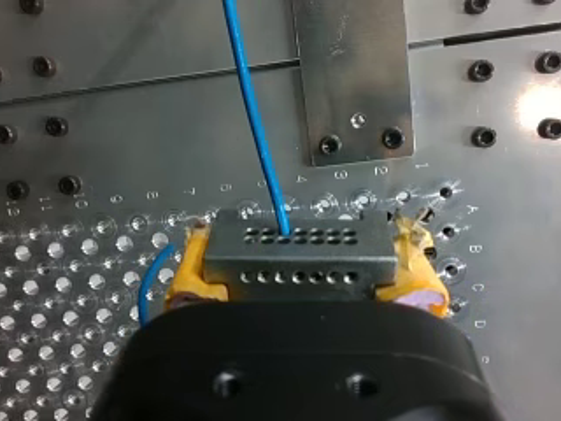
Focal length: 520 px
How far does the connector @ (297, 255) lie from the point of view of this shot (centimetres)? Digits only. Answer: 11.8
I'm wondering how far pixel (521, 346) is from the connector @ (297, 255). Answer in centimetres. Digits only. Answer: 20.2
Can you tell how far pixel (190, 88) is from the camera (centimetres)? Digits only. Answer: 26.6
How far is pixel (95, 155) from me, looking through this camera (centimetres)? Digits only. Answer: 28.1
